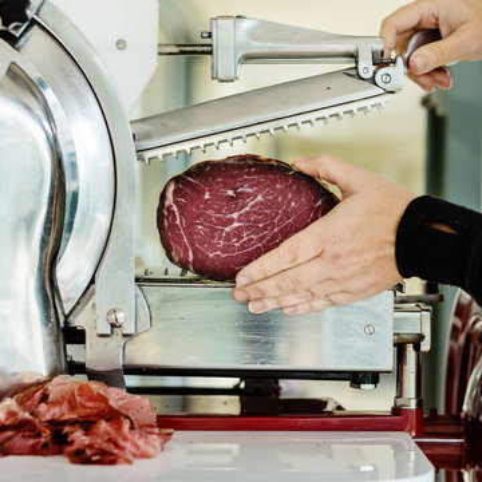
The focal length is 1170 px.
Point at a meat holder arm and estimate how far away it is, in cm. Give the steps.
Location: (276, 97)
Edge pixels: (131, 123), (399, 56)
Size in the image = sqrt((399 - 131)**2 + (123 - 56)**2) = 276 px
Physical size ~ 28.6 cm
Depth = focal length * physical size / size in the image = 1170 * 28.6 / 276 = 121.2 cm
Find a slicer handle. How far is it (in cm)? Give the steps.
Location: (284, 46)
Edge pixels: (212, 43), (382, 51)
Size in the image = sqrt((382 - 212)**2 + (51 - 43)**2) = 170 px
Physical size ~ 17.8 cm
Depth = focal length * physical size / size in the image = 1170 * 17.8 / 170 = 122.5 cm
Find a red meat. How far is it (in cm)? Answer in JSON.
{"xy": [74, 423], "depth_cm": 107.4}
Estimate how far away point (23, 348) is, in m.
1.127
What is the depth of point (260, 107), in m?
1.194
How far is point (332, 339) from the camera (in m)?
1.207
